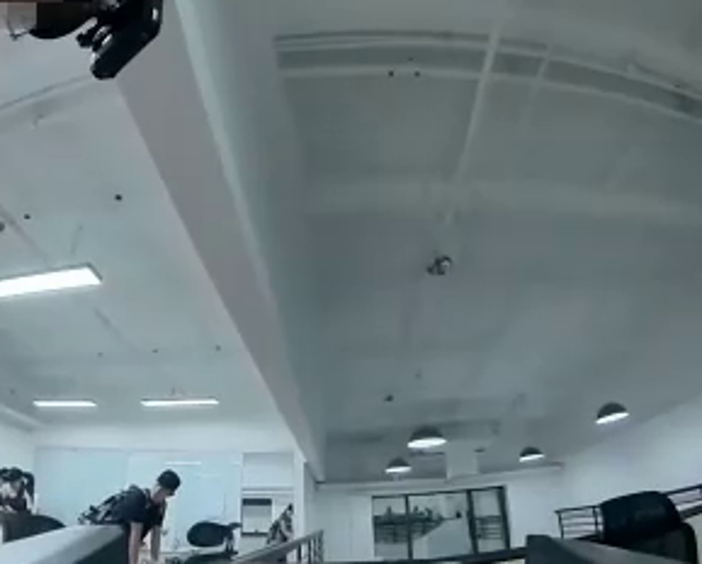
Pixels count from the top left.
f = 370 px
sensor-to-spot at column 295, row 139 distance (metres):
2.5
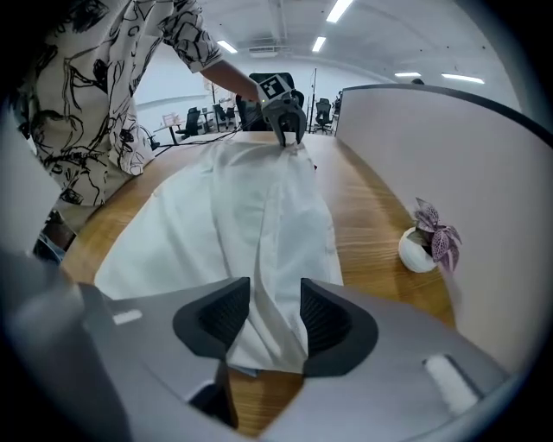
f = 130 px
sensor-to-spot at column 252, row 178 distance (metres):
0.2
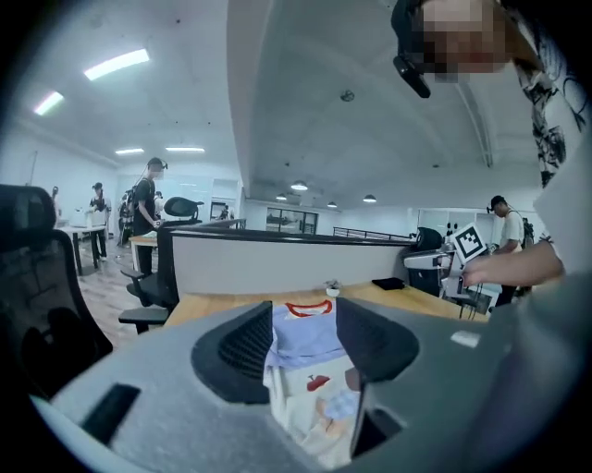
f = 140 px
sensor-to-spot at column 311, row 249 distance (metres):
0.6
